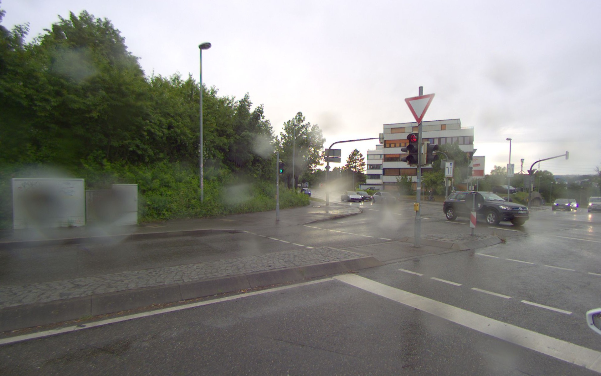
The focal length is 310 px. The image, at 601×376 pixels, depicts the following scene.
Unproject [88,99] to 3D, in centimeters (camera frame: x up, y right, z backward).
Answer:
(354, -866, -1246)

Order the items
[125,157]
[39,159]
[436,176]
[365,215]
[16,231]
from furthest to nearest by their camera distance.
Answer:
[436,176] → [365,215] → [125,157] → [39,159] → [16,231]

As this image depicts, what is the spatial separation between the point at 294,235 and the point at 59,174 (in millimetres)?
9347

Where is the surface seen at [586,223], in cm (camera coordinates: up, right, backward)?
(-169, 1509, -1641)

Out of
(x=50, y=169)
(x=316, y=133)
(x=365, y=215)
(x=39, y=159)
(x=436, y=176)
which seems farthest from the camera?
(x=436, y=176)

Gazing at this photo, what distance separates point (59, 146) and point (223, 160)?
10.5m

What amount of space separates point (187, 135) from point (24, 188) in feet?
29.6

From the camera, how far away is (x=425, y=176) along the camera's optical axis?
5863 cm

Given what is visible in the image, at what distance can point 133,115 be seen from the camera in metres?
14.2

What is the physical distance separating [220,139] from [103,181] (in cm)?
874

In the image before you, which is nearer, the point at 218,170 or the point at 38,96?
the point at 38,96

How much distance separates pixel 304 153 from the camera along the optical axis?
45657 millimetres

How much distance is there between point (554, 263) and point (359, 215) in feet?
37.8

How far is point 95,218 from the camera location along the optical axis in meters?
10.7

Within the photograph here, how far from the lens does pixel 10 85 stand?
11.2m

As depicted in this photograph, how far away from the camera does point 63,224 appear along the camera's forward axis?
10.2m

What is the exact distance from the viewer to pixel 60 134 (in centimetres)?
1306

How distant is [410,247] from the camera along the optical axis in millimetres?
8103

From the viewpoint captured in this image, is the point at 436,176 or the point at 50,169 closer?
the point at 50,169

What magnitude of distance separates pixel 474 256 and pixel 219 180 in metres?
14.4

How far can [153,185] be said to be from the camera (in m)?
14.0

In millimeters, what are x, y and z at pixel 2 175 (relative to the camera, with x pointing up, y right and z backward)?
(494, -10375, -10636)

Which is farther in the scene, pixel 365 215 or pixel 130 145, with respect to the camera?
pixel 365 215
